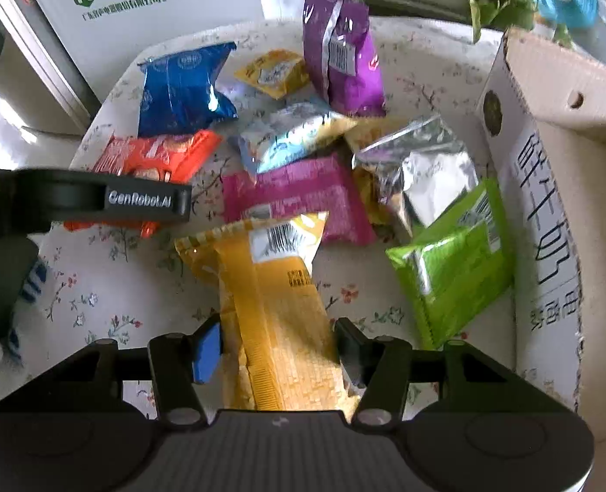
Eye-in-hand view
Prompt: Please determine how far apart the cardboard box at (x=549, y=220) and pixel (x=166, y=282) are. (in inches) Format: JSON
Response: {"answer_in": 8.9}

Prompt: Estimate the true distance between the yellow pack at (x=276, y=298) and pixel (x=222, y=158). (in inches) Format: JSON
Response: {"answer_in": 5.7}

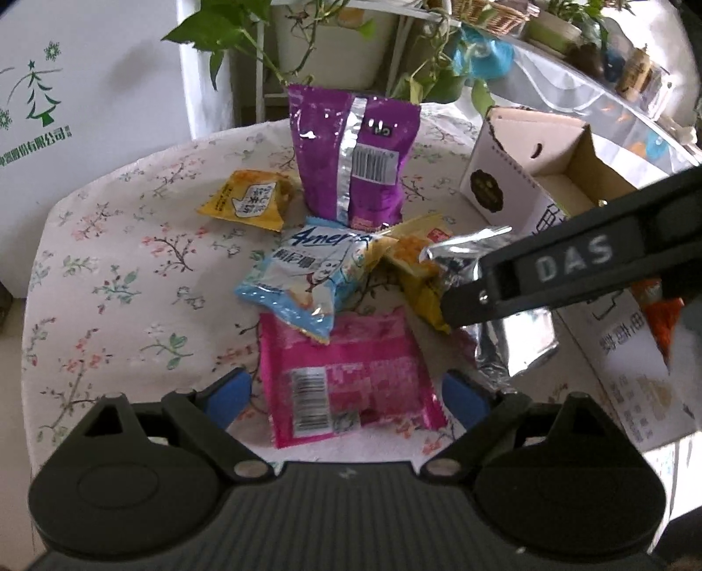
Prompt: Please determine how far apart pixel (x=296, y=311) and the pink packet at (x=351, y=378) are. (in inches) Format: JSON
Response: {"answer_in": 1.6}

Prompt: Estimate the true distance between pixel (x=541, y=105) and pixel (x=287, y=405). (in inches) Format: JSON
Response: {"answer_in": 23.5}

